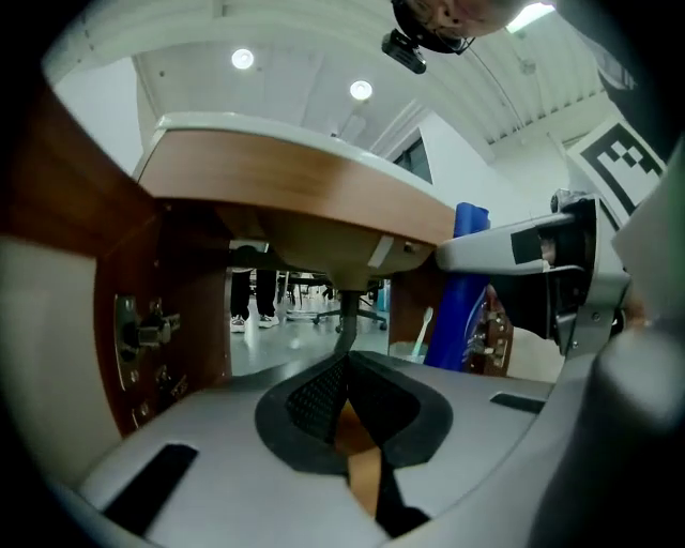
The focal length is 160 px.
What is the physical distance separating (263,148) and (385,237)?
207 mm

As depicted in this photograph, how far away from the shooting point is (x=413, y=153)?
3.695 m

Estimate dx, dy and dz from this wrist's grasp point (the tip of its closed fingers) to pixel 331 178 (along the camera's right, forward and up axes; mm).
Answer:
(-20, 26, 141)

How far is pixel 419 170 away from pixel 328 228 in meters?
4.663

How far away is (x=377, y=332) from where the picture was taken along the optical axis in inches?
50.96

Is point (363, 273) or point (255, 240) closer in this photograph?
point (363, 273)

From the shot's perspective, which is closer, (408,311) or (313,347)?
(408,311)

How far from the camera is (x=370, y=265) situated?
288mm

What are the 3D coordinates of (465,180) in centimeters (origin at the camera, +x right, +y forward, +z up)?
(207.7, 216.9, 159.5)

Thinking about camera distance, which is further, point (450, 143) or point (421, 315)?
point (450, 143)

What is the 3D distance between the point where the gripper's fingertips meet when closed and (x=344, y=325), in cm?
23.1

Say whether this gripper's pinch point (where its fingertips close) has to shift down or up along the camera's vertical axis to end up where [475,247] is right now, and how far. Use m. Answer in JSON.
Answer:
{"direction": "up", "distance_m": 0.070}

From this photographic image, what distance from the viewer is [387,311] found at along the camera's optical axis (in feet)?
8.224

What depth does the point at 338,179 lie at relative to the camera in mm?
139

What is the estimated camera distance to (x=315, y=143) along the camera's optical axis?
0.432 feet

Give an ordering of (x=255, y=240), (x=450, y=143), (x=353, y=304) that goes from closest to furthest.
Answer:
(x=353, y=304) < (x=255, y=240) < (x=450, y=143)

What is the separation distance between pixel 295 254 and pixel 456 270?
0.778 feet

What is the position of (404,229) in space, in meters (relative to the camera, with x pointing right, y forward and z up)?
(0.065, 0.167, 0.047)

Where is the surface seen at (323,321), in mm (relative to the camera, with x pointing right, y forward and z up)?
(-203, 1573, -488)

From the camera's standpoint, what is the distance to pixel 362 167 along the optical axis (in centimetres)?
15.1

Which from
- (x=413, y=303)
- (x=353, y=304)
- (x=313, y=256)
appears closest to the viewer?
(x=313, y=256)

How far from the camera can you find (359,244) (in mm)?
253

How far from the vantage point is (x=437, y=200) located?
0.651ft

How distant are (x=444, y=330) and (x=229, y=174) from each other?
8.63 inches

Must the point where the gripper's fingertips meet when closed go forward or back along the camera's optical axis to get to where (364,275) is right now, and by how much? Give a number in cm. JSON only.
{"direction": "forward", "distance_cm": 20.7}

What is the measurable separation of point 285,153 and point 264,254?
1.165 ft

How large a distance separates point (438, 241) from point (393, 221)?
0.257ft
